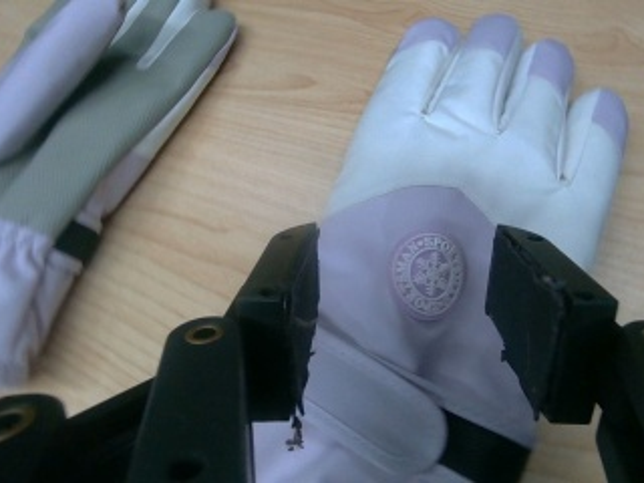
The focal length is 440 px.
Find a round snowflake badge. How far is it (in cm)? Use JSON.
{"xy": [429, 266], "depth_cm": 14.2}
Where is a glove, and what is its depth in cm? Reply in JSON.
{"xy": [49, 147], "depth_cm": 20.1}
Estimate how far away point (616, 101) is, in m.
0.186
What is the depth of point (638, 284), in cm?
17.4
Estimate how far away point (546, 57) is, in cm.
18.6
